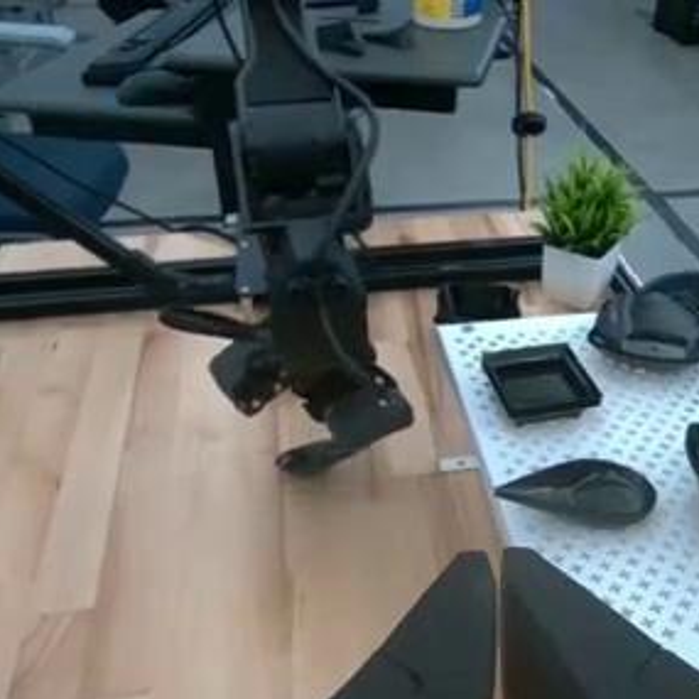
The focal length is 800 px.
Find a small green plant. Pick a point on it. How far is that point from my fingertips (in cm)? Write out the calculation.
Where the fingertips would meet: pixel (500, 581), depth ≈ 10.9 cm
Small green plant: pixel (589, 194), depth ≈ 81.1 cm
Ahead = object depth - fingertip depth = 81.1 - 10.9 = 70.2 cm
Right of the fingertips ≈ 16.0 cm
Down from the fingertips ≈ -27.5 cm
Straight-line distance = √(ahead² + right² + down²) = √(70.2² + 16.0² + (-27.5)²) = 77.1 cm
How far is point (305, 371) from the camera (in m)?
0.51
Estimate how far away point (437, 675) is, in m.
0.07
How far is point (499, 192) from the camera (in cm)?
299.9
